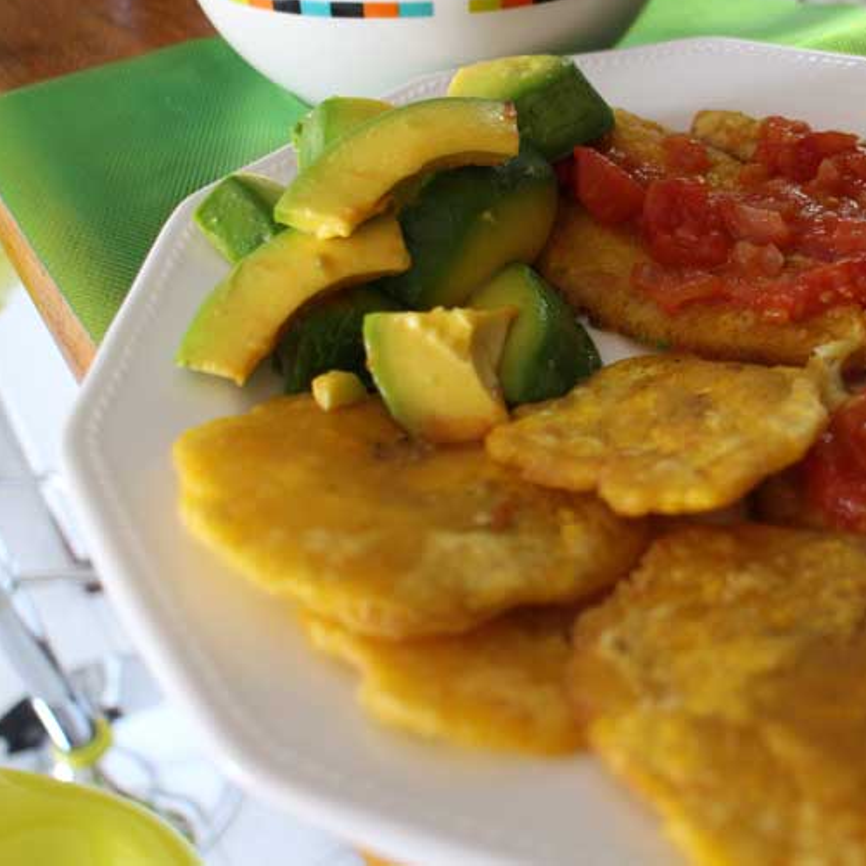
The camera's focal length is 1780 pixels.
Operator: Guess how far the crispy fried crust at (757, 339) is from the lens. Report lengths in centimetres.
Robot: Depth: 47 cm.
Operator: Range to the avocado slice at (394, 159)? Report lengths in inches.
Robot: Maybe 18 in.
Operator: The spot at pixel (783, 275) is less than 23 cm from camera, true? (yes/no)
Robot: no
